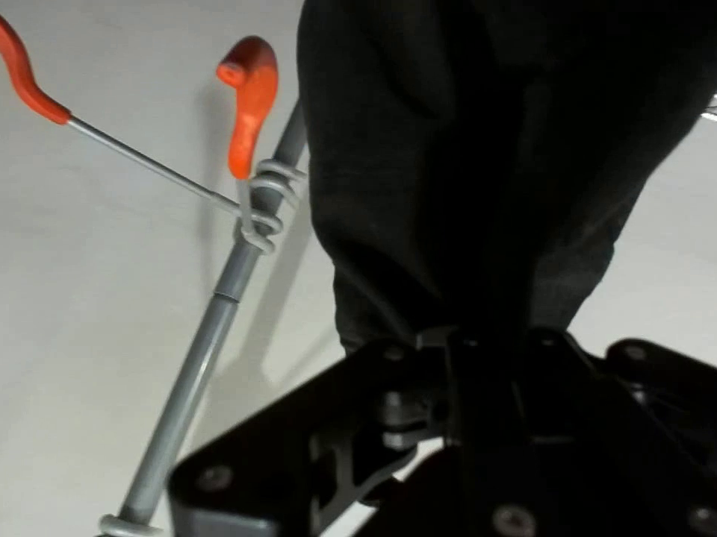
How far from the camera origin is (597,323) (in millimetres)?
639

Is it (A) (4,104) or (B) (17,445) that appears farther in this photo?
(A) (4,104)

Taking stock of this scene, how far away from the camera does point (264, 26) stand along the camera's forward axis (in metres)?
0.87

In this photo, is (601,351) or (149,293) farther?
(149,293)

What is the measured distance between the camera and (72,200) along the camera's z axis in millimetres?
786

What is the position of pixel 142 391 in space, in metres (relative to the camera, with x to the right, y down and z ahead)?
(-0.261, 0.150, 0.675)

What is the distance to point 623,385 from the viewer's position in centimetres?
10.1

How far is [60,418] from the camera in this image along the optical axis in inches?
26.58

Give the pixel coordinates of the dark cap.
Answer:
(388, 156)

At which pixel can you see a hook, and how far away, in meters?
(252, 104), 0.320 meters

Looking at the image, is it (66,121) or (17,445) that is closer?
(66,121)

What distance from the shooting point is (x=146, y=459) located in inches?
19.28

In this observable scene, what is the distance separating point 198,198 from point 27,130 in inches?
11.94

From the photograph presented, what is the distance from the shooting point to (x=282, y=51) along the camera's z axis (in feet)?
2.77

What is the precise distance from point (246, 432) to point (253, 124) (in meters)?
0.27

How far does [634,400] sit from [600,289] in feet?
1.99

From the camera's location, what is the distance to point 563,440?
9.8 centimetres

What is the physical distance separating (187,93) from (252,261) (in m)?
0.40

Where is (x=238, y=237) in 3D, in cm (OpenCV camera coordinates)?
(-12.0, -3.1, 55.8)
